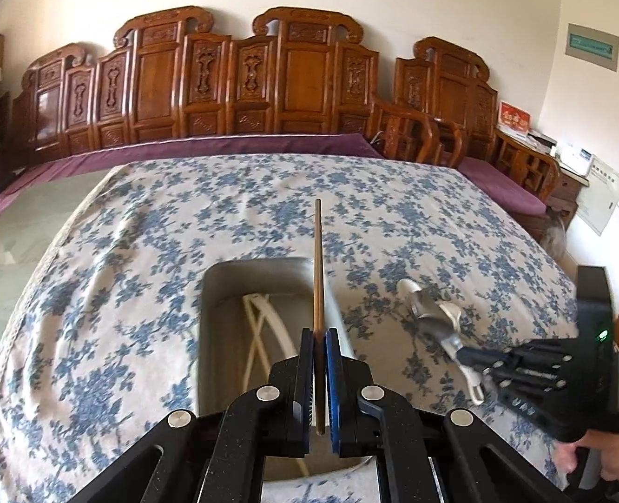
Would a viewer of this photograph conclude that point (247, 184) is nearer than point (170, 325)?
No

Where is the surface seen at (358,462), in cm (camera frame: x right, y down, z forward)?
(3.9, 17.1, 18.4)

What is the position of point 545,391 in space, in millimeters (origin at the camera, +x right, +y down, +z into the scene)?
(175, 102, 138)

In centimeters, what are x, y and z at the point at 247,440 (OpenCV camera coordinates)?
(-1.6, 4.7, 5.9)

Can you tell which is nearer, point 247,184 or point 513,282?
point 513,282

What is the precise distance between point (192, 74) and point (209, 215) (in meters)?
1.036

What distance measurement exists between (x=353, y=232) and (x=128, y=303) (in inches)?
13.14

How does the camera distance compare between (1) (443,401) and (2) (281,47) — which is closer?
(1) (443,401)

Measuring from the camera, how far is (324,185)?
0.568m

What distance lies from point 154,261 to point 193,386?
7.65 inches

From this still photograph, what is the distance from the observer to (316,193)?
1.749 feet

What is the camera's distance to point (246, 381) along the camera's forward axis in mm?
233

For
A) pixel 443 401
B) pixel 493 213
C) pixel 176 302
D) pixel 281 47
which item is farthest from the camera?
pixel 281 47

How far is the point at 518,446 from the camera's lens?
0.179 m

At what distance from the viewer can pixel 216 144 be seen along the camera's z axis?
41.78 inches

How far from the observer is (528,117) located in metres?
1.301

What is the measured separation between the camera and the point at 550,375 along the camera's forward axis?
0.167 meters

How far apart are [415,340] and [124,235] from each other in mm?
429

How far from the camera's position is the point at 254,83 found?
1124mm

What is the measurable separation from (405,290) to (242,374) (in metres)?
0.206

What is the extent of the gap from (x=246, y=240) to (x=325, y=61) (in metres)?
1.145

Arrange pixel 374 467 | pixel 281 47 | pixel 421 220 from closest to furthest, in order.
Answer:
pixel 374 467 → pixel 421 220 → pixel 281 47

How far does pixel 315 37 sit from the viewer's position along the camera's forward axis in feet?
3.484
